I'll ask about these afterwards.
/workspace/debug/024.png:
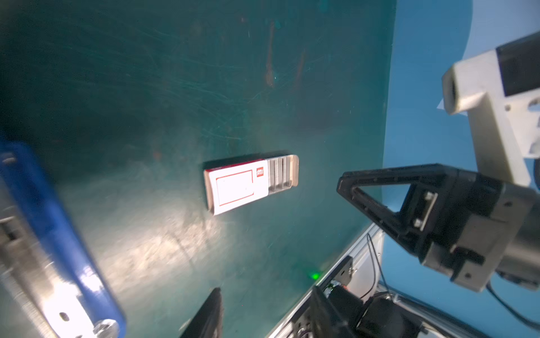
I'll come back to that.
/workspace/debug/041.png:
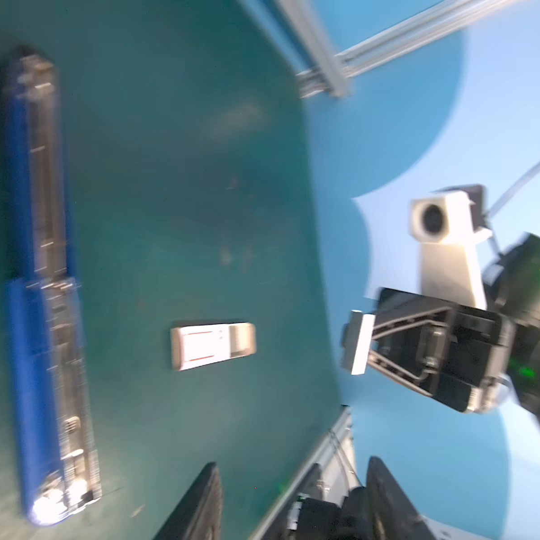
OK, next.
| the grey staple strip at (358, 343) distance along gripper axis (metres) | 0.090 |
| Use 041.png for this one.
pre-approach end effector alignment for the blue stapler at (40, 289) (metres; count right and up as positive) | [-0.155, 0.009] |
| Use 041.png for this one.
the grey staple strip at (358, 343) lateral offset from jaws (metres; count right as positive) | 0.040 |
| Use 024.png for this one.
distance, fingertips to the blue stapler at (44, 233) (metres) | 0.141 |
